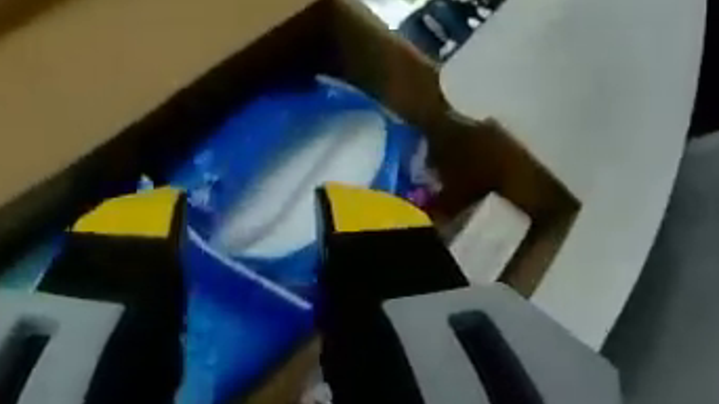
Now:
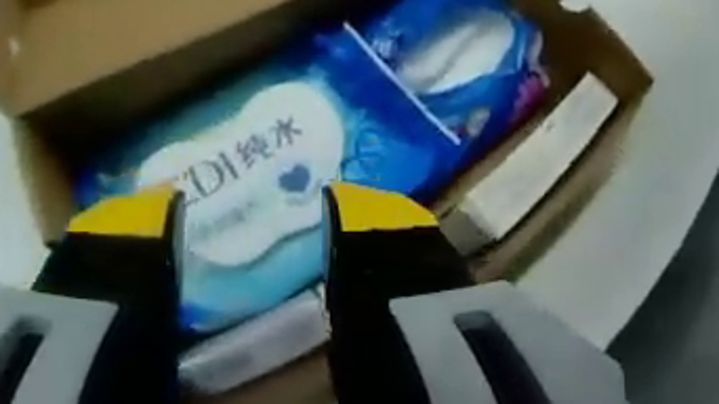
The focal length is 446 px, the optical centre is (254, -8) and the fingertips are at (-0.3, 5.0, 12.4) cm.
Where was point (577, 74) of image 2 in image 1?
[477, 192]
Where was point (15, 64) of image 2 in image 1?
out of view
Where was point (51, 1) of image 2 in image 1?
out of view
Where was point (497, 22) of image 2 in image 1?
[366, 122]
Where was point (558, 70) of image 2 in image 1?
[451, 174]
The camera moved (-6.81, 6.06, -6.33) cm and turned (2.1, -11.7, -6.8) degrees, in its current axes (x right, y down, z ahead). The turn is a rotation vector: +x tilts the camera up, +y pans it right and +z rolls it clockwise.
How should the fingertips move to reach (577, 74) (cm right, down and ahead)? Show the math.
In image 1: (477, 192)
Lens distortion: too large to triangulate
Estimated depth ≈ 21.3 cm
Right of the camera ≈ 19.4 cm
Down from the camera ≈ 5.0 cm
Offset = (right, down, depth) − fingertips = (19.4, 5.0, 21.3) − (-0.3, 5.0, 12.4) = (19.7, 0.0, 8.9) cm
Between the fingers? no
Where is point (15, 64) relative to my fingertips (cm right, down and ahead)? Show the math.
In image 1: out of view, so can't triangulate
Estimated depth ≈ 21.7 cm
Right of the camera ≈ -13.1 cm
Down from the camera ≈ 4.0 cm
Offset = (right, down, depth) − fingertips = (-13.1, 4.0, 21.7) − (-0.3, 5.0, 12.4) = (-12.8, -1.0, 9.3) cm
Between the fingers? no
